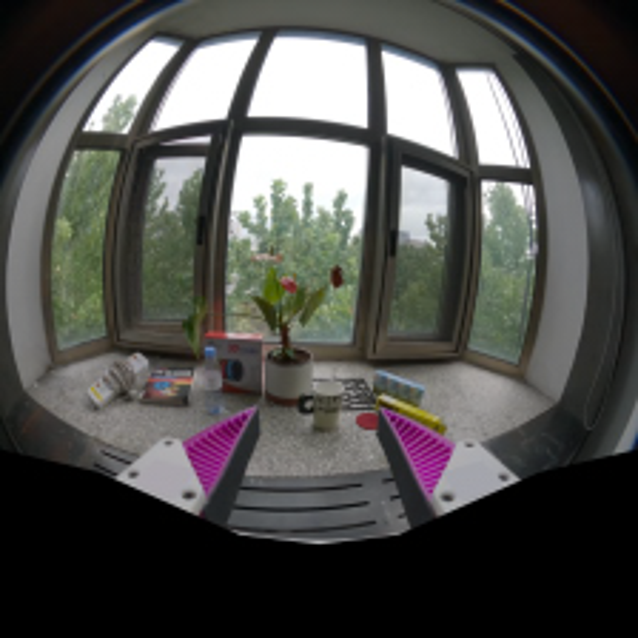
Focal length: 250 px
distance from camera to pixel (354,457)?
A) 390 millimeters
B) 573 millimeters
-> B)
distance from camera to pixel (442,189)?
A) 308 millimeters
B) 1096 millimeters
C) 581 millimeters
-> B)
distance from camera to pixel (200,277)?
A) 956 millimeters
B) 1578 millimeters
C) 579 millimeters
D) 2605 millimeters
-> A)
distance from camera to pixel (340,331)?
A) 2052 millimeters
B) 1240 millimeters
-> B)
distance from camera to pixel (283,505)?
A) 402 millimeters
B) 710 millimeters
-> A)
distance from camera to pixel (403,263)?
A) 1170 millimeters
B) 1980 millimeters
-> A)
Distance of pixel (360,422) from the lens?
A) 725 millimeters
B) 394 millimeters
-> A)
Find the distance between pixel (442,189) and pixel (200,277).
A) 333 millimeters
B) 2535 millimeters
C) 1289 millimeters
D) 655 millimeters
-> C)
